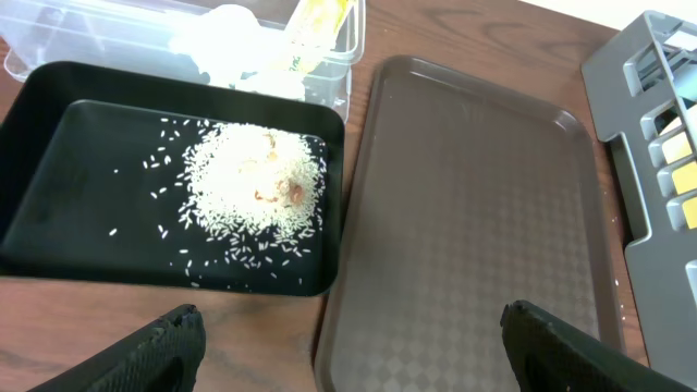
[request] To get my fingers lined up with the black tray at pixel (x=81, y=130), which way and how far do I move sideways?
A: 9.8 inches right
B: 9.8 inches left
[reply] B
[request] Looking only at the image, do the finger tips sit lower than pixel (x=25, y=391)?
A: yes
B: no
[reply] B
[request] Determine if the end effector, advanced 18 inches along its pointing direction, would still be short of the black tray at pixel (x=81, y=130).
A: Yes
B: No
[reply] B
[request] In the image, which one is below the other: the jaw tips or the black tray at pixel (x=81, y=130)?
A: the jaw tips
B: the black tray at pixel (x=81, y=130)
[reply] A
